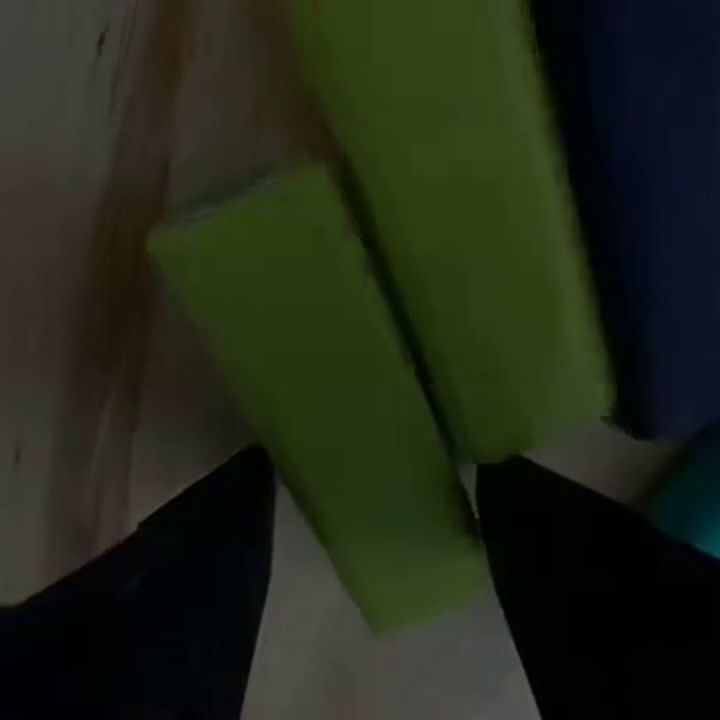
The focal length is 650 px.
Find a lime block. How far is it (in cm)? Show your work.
Location: (333, 381)
Endpoints: (258, 439), (413, 368)
Apparent size = sqrt((413 - 258)**2 + (439 - 368)**2) = 170 px
Real size ~ 2.4 cm
Depth = focal length * real size / apparent size = 650 * 2.4 / 170 = 9.2 cm
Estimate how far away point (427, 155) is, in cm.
7.6
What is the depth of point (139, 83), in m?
0.082
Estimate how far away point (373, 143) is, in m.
0.075
